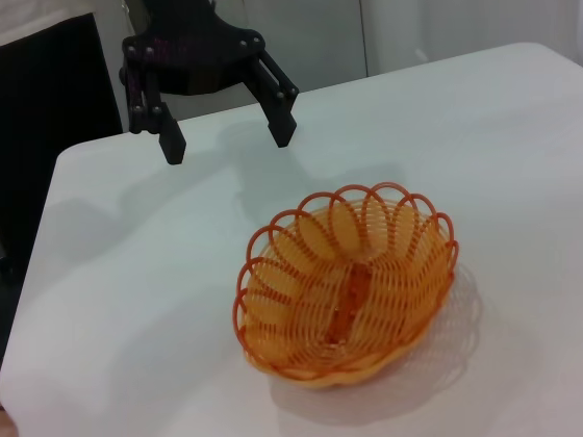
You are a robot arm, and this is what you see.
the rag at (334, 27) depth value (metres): No rag in this image.
basket position in the image: (347, 287)
depth reading for the spot at (528, 231) (metres): 0.504
